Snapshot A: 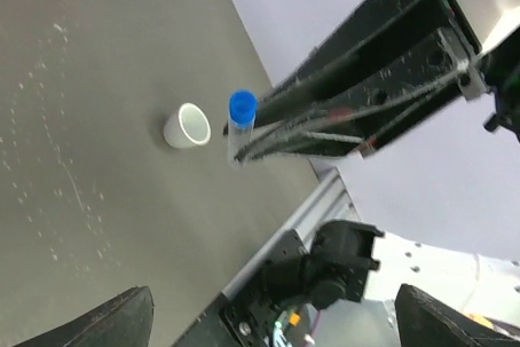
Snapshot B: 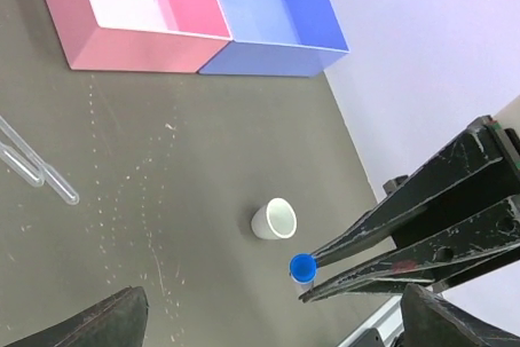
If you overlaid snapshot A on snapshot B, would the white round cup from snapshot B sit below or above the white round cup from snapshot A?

Below

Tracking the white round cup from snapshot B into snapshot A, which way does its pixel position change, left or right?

Left

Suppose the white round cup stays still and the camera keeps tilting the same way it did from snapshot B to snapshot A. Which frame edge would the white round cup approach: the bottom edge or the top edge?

The top edge

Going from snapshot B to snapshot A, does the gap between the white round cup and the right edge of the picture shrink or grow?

Grow

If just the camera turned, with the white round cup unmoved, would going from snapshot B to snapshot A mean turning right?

Yes

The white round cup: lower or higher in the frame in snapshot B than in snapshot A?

Lower

